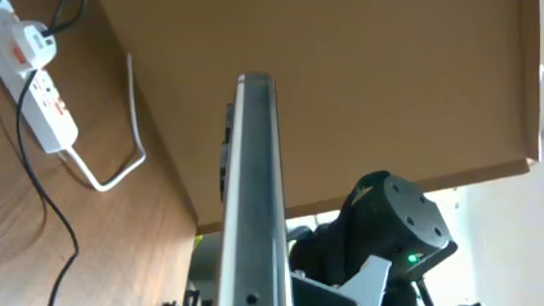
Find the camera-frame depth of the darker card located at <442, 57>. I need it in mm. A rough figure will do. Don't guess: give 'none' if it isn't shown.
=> none
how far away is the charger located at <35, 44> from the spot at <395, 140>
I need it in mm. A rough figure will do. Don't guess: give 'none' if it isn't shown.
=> 721 mm
